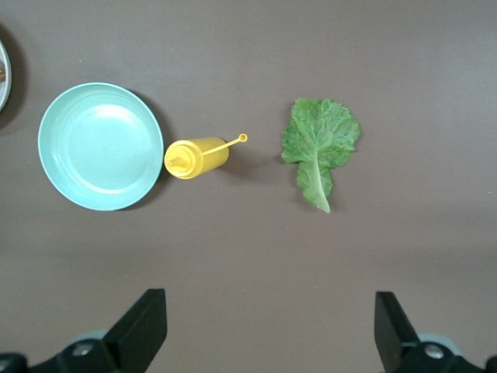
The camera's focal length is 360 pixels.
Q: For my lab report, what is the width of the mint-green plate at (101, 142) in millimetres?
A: 195mm or so.
